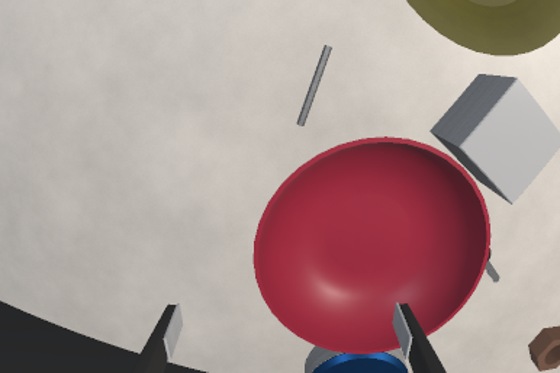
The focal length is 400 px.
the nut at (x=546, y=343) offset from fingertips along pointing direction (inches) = 4.1
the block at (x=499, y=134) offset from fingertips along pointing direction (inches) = 3.0
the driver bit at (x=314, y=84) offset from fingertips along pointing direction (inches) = 5.1
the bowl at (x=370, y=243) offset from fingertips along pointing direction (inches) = 4.9
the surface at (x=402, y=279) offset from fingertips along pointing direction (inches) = 4.7
